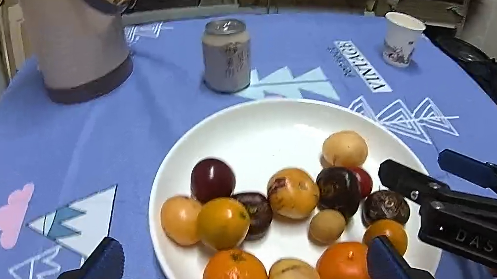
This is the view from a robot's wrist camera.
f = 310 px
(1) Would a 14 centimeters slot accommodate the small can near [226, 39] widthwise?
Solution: yes
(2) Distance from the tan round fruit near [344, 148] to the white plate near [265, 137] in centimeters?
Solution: 8.9 centimeters
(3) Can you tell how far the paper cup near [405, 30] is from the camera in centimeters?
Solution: 42.2 centimeters
